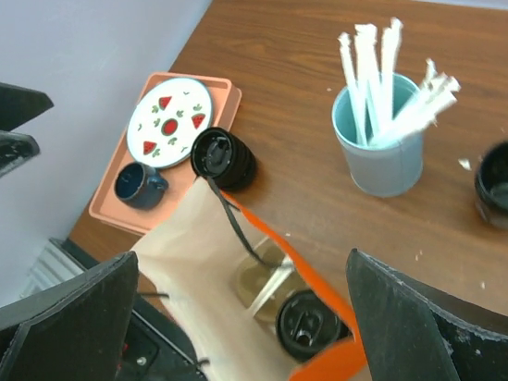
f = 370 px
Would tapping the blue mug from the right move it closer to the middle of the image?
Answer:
No.
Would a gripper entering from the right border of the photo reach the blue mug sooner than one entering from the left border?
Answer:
No.
